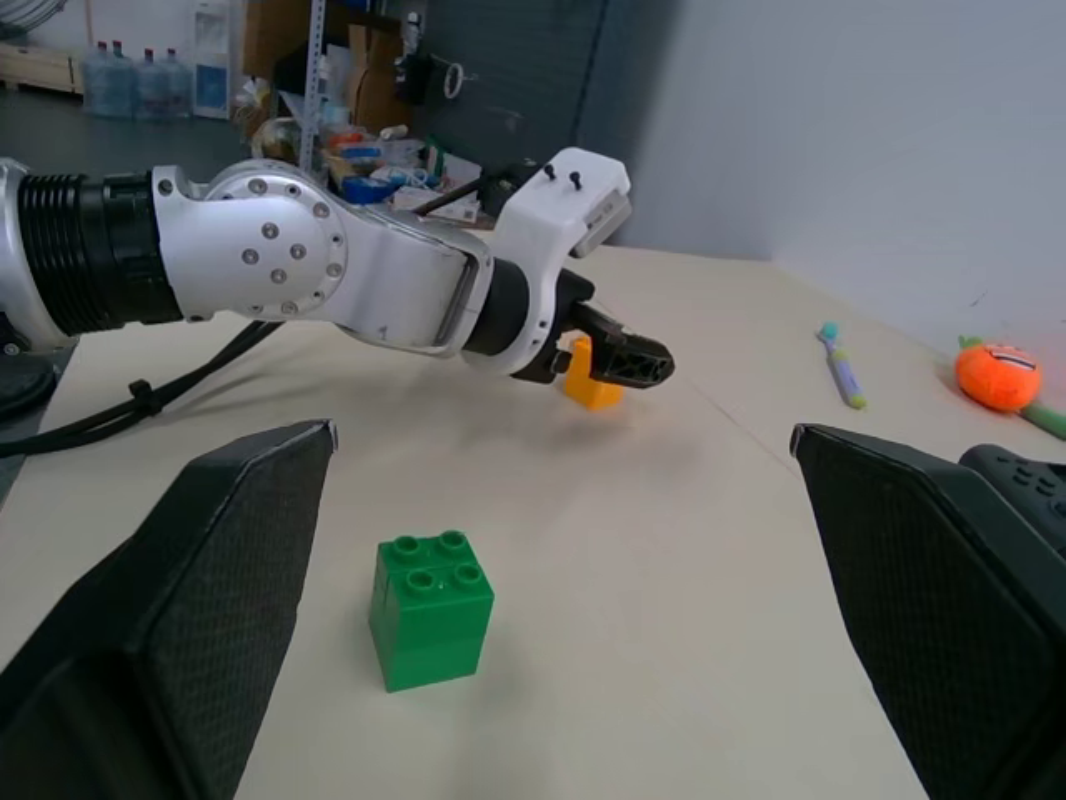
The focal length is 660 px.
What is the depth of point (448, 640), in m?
0.208
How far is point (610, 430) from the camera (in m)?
0.399
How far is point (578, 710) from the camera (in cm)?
22.0
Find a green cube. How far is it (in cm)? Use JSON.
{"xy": [430, 604], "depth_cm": 19.9}
